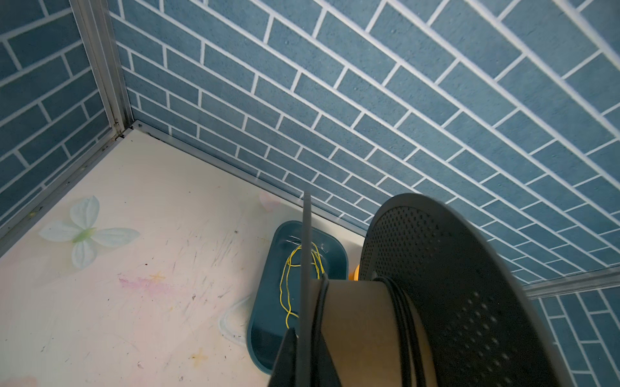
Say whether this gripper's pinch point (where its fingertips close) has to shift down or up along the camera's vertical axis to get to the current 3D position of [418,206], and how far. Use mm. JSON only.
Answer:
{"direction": "up", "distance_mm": 53}

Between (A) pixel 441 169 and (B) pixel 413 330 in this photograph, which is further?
(A) pixel 441 169

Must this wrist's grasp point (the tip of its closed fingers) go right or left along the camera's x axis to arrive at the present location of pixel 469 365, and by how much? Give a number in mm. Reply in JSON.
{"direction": "right", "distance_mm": 63}

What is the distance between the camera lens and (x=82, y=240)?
13.34 inches

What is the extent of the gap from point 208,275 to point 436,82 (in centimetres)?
47.2

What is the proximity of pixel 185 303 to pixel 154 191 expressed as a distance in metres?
0.209

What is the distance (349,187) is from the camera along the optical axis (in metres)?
0.524

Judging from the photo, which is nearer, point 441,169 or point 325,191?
point 441,169

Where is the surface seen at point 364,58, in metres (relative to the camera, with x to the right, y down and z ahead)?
(0.093, -0.211, 0.321)

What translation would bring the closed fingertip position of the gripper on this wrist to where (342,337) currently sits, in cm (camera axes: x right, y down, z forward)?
(2.0, 0.5, 0.8)

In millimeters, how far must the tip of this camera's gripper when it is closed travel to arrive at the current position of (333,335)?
19

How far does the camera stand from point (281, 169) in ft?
1.722

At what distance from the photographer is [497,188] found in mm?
438

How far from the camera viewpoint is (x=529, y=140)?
0.357m

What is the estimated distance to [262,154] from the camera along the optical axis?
19.76 inches

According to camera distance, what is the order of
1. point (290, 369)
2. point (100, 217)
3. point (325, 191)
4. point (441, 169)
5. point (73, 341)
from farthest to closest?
point (325, 191) > point (441, 169) > point (100, 217) > point (73, 341) > point (290, 369)

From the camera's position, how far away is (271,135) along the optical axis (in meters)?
0.457

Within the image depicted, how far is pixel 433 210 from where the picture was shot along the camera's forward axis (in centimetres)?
10.3

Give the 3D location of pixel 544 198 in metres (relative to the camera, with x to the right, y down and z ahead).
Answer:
(0.486, -0.026, 0.433)

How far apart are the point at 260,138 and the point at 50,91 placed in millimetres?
325

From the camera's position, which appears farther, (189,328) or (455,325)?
(189,328)

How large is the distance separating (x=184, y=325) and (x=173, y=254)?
0.112m

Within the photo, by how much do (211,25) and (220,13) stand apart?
0.080 feet

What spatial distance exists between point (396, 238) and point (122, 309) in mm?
392

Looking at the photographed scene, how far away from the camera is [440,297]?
9.5 cm

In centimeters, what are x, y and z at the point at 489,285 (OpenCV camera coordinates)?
(6.3, 2.3, 7.2)

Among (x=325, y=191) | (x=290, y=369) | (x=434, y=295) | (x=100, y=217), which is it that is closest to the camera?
(x=290, y=369)
